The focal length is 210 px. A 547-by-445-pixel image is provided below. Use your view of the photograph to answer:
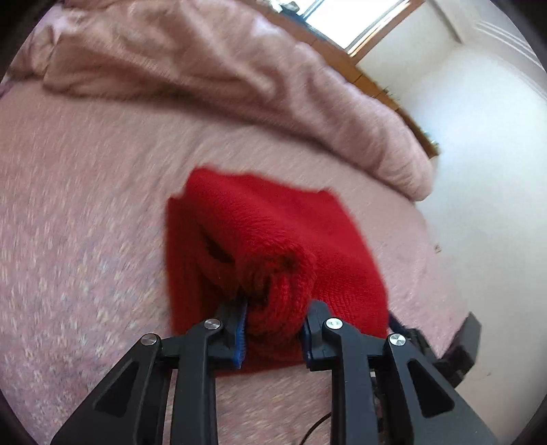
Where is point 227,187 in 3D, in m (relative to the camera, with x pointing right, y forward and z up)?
(-0.033, 0.144, 0.030)

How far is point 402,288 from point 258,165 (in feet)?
1.296

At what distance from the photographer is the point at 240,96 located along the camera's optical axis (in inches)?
11.92

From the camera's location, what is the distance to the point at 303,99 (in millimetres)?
336

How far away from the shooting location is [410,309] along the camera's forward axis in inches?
14.50

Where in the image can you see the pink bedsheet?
(85, 212)

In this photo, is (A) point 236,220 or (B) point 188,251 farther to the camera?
(B) point 188,251

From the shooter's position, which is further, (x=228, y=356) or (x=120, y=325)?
(x=120, y=325)

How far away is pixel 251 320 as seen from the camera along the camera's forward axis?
0.285 ft

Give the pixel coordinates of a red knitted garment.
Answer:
(274, 246)

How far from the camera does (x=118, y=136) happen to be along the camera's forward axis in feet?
0.671

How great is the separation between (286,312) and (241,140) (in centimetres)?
31.3

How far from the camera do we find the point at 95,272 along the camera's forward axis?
0.133 metres

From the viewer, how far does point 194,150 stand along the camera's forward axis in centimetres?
26.6

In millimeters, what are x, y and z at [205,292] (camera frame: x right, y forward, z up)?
(-58, 168, -53)

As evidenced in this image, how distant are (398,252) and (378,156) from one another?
0.265 meters

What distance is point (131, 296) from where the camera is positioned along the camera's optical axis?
144 mm

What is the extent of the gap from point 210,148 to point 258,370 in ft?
0.948

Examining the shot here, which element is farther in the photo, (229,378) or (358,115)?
(358,115)
